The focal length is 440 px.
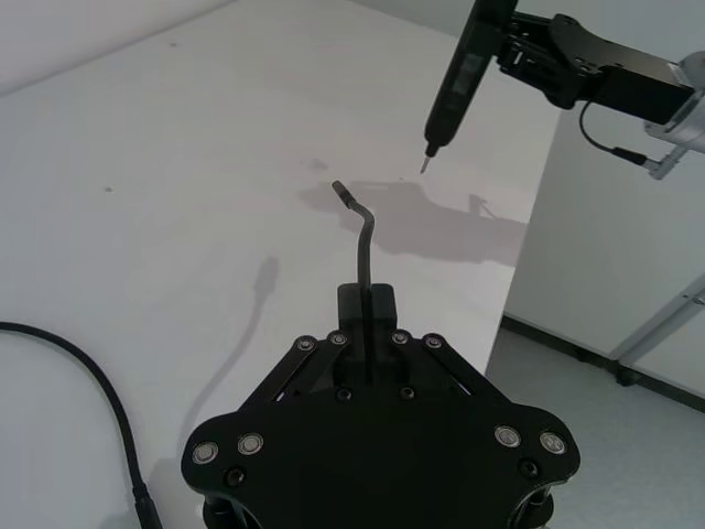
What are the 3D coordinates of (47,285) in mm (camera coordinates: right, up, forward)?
(-203, -11, 286)

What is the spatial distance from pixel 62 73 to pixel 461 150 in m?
0.443

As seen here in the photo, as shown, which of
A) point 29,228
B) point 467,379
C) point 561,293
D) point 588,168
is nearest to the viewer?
point 467,379

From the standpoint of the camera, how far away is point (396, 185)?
0.416 meters

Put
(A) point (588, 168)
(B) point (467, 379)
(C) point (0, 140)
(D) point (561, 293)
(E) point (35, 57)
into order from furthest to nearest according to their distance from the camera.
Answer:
(D) point (561, 293) → (A) point (588, 168) → (E) point (35, 57) → (C) point (0, 140) → (B) point (467, 379)

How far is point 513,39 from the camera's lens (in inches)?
10.21

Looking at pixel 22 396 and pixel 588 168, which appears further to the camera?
pixel 588 168

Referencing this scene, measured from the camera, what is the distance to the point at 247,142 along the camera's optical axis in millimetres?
429

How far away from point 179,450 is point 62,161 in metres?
0.284

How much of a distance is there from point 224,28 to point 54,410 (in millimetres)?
562

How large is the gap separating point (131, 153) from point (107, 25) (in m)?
0.237

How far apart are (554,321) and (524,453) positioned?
108.7 centimetres

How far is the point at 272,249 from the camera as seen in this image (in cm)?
33.8

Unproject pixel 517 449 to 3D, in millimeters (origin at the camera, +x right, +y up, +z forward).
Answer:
(37, -40, 97)

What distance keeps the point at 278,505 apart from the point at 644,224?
36.60 inches

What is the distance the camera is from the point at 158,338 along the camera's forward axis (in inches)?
10.75

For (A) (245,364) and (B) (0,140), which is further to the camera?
(B) (0,140)

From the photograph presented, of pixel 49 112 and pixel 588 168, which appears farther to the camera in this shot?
pixel 588 168

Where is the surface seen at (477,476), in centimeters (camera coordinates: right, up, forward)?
(2.6, -4.4, 9.1)

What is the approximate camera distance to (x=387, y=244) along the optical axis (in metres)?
0.360

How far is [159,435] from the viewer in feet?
0.769

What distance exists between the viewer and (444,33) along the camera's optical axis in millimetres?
726

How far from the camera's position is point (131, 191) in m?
0.359
